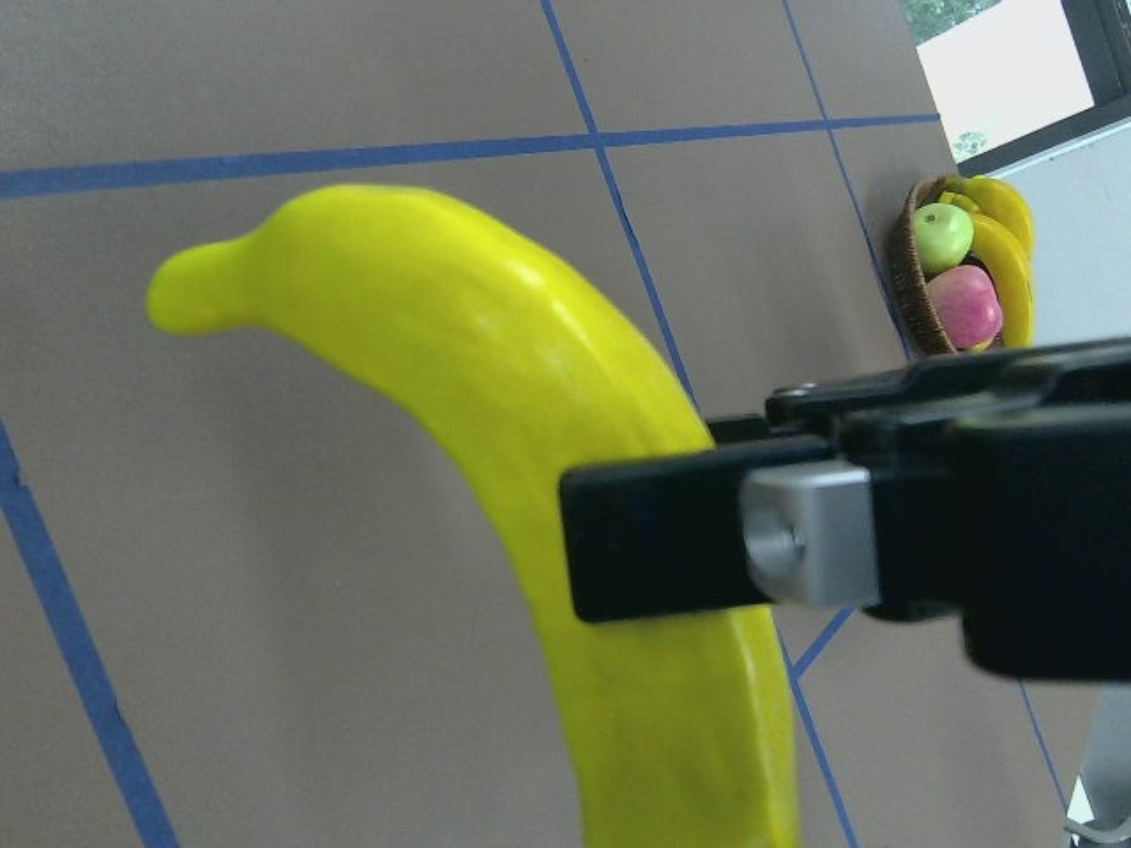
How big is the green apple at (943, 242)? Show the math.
True span ≈ 6.9 cm
Endpoints: (943, 204), (943, 269)
Span in the image = 269 - 204 = 65 px
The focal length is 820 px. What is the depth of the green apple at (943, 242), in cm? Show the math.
Depth = focal length * true span / span in the image = 820 * 6.9 / 65 = 87.0 cm
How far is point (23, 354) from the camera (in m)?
0.286
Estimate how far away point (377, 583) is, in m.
0.365
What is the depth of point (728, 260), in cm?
64.1
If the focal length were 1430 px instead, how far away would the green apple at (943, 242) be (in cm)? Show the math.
Depth = focal length * true span / span in the image = 1430 * 6.9 / 65 = 151.8 cm
